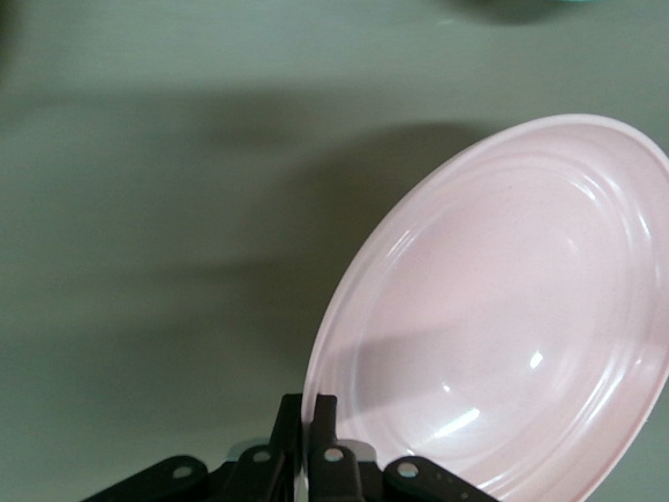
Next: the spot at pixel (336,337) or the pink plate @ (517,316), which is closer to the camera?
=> the spot at pixel (336,337)
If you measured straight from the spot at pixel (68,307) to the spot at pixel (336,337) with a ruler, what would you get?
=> 19.2 cm
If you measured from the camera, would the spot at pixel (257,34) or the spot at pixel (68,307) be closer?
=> the spot at pixel (257,34)
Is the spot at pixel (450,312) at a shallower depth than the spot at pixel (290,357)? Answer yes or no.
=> yes
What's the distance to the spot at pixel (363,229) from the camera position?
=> 27.0 cm
